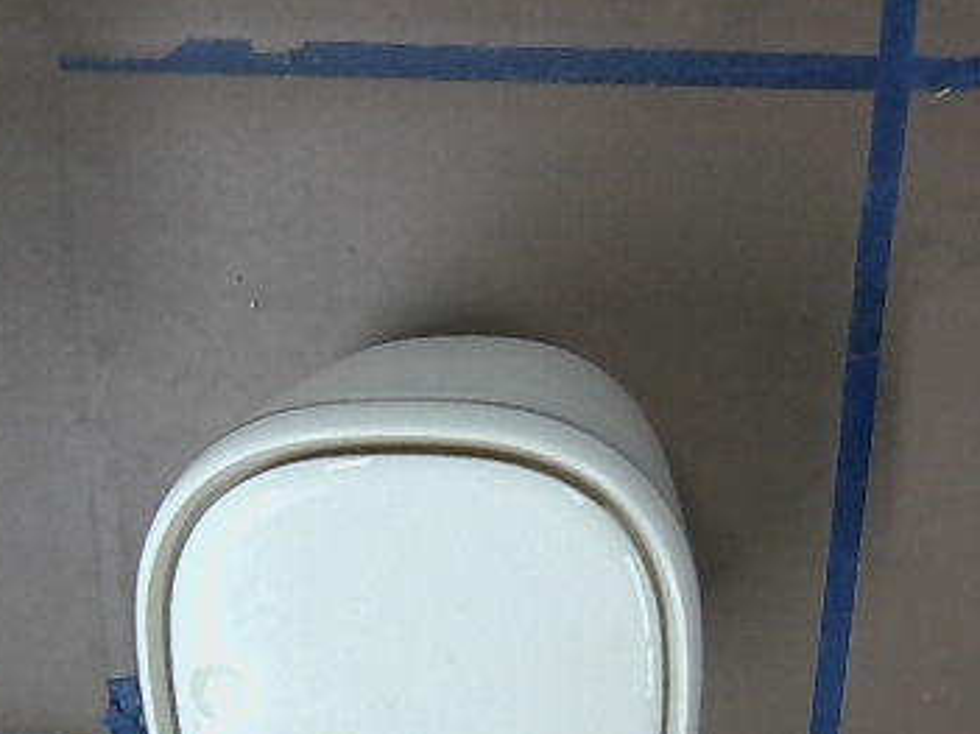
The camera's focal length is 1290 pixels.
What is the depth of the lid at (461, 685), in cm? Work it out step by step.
Real size ≈ 11.5 cm
Edges: (168, 685), (665, 685)
Size in the image = 665 − 168 = 497 px
Distance from the camera = focal length × real size ÷ size in the image = 1290 × 11.5 ÷ 497 = 29.8 cm
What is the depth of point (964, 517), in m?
0.41
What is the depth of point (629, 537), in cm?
28.4
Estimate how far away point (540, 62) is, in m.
0.38
